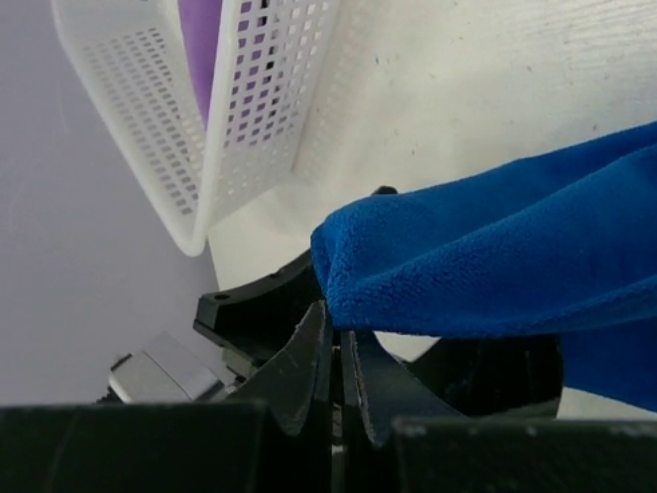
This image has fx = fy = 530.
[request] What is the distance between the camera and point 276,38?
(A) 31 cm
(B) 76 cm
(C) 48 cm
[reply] (A)
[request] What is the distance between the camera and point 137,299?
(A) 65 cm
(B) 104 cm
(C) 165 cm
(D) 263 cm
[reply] (A)
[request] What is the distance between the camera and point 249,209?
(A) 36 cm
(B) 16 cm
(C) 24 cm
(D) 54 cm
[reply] (D)
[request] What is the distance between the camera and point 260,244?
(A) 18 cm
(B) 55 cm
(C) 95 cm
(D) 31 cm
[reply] (B)
